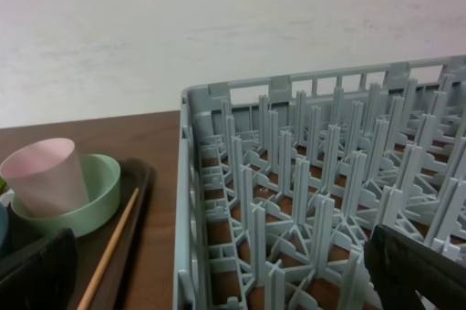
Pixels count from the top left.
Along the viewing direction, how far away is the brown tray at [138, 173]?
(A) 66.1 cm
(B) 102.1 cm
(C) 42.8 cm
C
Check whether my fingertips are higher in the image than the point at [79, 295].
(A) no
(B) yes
B
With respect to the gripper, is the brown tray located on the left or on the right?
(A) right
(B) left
B
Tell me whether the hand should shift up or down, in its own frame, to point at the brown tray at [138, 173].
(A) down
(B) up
A
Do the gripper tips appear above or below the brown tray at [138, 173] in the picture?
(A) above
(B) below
B
